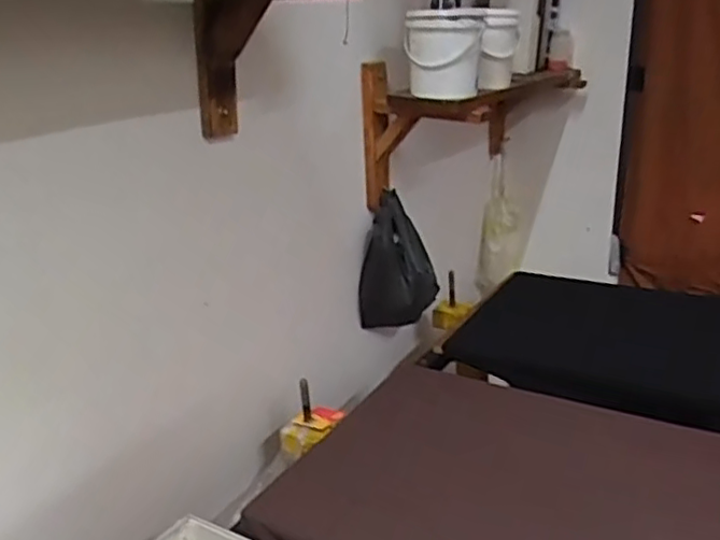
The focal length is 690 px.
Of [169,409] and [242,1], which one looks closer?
[242,1]

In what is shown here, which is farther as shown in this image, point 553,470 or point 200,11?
point 553,470

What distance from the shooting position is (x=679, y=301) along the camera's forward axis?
1303 millimetres

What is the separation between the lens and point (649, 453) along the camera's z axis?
89.4 cm

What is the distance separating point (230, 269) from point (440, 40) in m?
0.46

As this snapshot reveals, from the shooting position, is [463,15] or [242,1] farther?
[463,15]

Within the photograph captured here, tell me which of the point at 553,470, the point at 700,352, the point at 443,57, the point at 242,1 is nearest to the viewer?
the point at 242,1

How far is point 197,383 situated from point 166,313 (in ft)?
0.41

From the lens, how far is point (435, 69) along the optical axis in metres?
1.04

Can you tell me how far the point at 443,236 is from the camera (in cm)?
167.6

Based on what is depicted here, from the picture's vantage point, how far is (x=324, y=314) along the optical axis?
122.3cm

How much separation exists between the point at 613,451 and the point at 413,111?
0.60 m

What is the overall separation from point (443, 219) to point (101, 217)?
3.023ft

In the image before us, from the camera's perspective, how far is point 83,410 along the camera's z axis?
94.7cm

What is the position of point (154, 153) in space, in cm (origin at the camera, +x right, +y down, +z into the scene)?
(-25.9, -14.7, 88.1)

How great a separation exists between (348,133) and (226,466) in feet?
1.83

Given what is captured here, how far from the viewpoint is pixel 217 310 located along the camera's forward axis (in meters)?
1.04

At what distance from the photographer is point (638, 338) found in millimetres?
1322

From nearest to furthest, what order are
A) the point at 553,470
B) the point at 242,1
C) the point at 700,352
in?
the point at 242,1, the point at 553,470, the point at 700,352

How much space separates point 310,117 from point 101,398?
488 mm

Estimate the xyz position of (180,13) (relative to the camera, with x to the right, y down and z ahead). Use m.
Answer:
(-0.209, -0.299, 0.810)

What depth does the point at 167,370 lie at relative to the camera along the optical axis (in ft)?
3.35

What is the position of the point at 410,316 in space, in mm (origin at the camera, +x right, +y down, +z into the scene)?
(96, 88, 1291)
